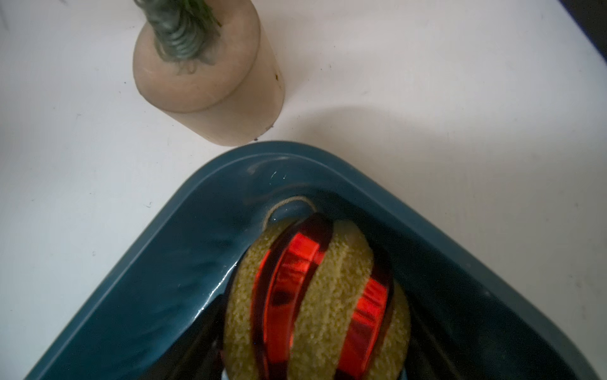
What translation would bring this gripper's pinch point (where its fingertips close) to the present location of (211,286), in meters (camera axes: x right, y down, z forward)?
(-0.063, 0.010, 0.043)

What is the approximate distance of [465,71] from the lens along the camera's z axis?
149 mm

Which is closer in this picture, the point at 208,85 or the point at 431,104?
the point at 208,85

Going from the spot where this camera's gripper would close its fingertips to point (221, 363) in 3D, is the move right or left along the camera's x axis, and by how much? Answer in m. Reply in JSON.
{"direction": "left", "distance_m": 0.035}

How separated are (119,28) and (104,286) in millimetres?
229

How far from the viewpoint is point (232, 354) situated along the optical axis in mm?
80

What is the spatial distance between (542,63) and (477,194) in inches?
3.83

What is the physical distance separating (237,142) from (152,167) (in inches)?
3.01

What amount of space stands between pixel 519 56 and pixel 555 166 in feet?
0.242

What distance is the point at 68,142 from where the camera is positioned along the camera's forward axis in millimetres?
184

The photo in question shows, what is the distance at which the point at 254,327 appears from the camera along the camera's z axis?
0.262ft

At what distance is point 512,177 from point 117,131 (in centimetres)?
29.6

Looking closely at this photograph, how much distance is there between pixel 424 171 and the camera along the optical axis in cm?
14.0

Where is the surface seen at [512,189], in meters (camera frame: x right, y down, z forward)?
(0.127, 0.002, 0.132)

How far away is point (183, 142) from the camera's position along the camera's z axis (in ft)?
0.549

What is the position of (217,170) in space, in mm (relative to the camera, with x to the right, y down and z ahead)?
(-41, -7, 97)

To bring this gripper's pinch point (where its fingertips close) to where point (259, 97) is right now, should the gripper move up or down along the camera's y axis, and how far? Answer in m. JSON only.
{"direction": "up", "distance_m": 0.101}

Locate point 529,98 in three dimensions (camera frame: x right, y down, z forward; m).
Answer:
(0.146, -0.054, 0.140)

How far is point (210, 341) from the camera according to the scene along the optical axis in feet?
0.263

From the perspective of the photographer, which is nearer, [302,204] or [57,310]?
[302,204]

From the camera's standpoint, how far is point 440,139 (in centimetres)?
14.2

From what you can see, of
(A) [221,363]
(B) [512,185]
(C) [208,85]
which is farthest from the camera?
(B) [512,185]

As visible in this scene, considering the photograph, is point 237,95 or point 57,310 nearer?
point 237,95

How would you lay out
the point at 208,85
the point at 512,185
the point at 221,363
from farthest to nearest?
1. the point at 512,185
2. the point at 208,85
3. the point at 221,363

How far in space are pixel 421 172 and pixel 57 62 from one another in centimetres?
34.0

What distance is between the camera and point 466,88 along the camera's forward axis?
146 millimetres

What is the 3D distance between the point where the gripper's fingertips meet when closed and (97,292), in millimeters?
97
